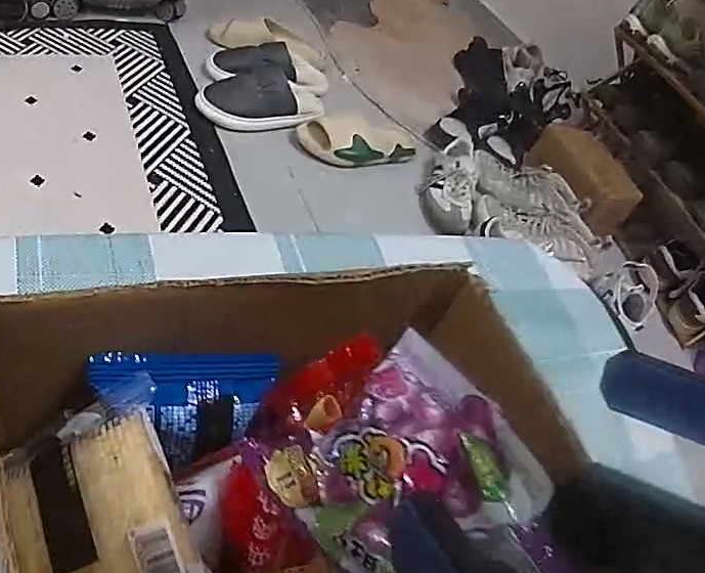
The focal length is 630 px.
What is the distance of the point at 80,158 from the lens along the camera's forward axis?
45.88 inches

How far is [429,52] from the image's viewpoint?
2300mm

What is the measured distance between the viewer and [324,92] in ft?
5.630

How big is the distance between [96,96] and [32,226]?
0.460 metres

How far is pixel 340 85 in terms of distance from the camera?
1.802 m

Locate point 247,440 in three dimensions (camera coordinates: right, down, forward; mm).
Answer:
(-39, 58, 230)

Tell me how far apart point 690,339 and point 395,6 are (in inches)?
69.68

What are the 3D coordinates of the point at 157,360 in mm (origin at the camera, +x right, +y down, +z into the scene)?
(-73, 28, 227)

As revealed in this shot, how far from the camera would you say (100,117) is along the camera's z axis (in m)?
1.272

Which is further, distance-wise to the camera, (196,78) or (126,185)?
(196,78)

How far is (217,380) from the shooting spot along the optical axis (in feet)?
0.774

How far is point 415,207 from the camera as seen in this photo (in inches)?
59.93

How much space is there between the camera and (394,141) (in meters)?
1.627

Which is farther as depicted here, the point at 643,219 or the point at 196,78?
the point at 643,219

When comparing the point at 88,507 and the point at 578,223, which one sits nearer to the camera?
the point at 88,507

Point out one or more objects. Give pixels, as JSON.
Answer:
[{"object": "cardboard box", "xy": [2, 421]}]

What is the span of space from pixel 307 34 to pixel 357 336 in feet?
6.298

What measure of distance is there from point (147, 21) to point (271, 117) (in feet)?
1.776
